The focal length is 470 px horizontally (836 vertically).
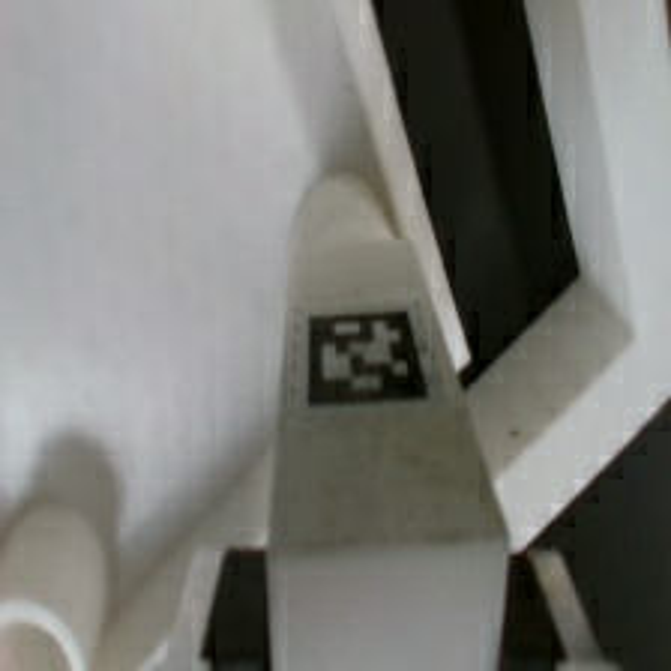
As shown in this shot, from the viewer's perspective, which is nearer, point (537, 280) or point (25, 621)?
point (25, 621)

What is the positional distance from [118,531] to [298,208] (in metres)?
0.09

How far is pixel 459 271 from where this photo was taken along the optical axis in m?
0.16

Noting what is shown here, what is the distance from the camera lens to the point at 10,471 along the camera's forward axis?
6.04 inches

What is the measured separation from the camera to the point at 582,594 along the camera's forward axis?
0.21 m

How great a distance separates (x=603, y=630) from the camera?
21.4 cm

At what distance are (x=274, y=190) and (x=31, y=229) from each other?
2.73 inches

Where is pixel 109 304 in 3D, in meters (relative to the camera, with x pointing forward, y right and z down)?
(0.144, -0.070, -0.004)

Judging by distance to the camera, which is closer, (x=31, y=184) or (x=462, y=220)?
(x=31, y=184)

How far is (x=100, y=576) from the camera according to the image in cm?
16.5

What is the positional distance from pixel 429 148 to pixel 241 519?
9.6 centimetres

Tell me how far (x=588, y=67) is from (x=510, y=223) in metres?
0.04

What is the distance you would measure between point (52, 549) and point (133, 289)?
0.06m

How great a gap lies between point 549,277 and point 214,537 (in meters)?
0.13

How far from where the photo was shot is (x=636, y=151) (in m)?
0.13

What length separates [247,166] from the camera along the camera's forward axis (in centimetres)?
14.0

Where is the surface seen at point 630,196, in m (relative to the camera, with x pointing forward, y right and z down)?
(0.130, 0.079, -0.021)

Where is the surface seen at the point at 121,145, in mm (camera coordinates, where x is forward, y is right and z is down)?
(134, -62, -29)

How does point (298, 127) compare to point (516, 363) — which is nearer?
point (298, 127)

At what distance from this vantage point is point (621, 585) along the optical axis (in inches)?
8.23

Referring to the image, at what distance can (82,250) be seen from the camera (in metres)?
0.14
